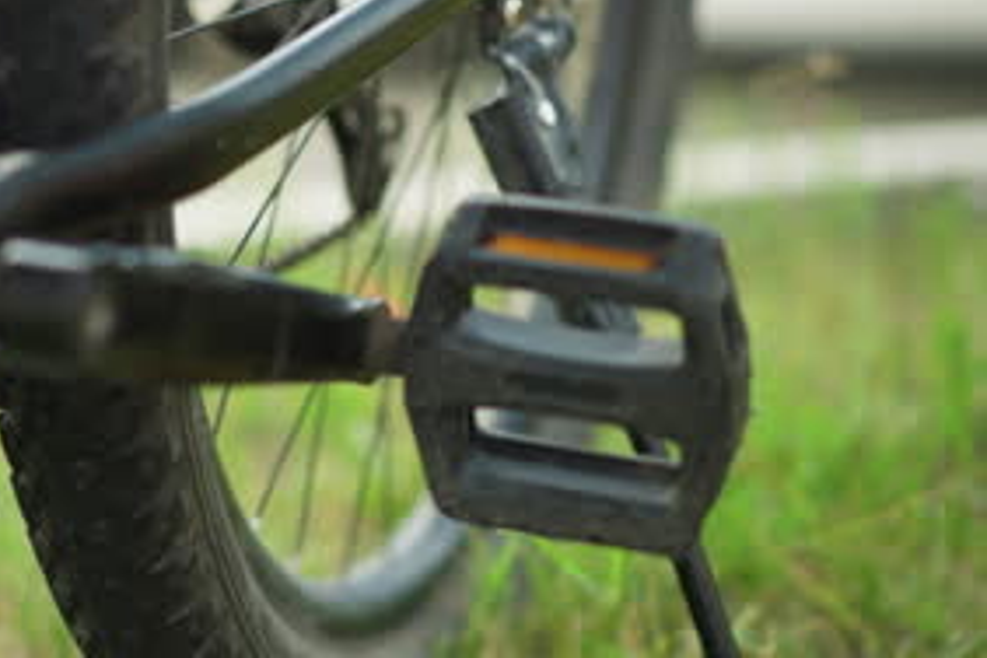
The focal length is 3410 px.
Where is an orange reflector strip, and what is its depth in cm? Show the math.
Location: (572, 253)
Edges: (488, 243), (656, 264)
Apparent size = √((656 - 488)² + (264 - 243)²) = 169 px
Real size ≈ 5.0 cm
Depth = focal length · real size / apparent size = 3410 · 5.0 / 169 = 100.9 cm
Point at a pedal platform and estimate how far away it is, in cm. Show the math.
Location: (579, 372)
Edges: (460, 208), (694, 540)
Apparent size = √((694 - 460)² + (540 - 208)²) = 406 px
Real size ≈ 12.2 cm
Depth = focal length · real size / apparent size = 3410 · 12.2 / 406 = 102.5 cm
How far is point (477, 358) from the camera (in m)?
1.021
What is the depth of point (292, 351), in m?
0.979
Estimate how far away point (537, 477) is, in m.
1.050
